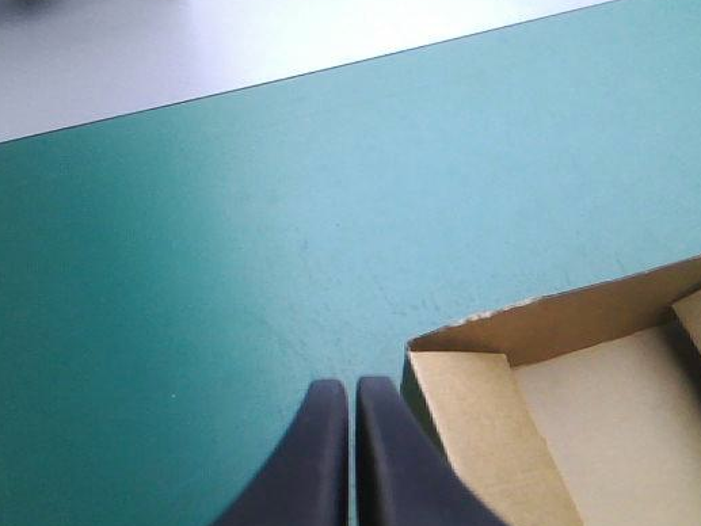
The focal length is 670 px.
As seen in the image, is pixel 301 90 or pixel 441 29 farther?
pixel 441 29

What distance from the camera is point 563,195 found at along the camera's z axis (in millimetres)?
591

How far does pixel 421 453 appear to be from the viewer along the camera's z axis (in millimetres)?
90

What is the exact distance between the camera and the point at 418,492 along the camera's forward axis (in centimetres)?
8.0

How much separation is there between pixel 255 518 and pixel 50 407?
47.7cm

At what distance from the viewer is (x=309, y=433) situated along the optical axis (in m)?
0.10

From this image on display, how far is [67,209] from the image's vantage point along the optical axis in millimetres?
579

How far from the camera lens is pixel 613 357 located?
51.8 centimetres

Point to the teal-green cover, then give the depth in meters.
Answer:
[232, 189], 0.591 meters

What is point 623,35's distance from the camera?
2.261 feet

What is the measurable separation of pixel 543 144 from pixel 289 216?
244mm

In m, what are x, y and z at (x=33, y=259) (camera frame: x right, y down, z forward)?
(-0.261, -0.003, 0.555)

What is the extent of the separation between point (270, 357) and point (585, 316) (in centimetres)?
23.0

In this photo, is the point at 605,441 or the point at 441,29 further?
the point at 441,29

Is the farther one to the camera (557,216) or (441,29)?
(441,29)

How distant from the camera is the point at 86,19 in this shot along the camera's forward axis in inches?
68.86

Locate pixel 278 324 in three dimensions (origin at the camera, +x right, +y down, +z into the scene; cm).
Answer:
(-5.7, 4.9, 52.9)

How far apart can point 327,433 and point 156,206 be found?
0.52 m
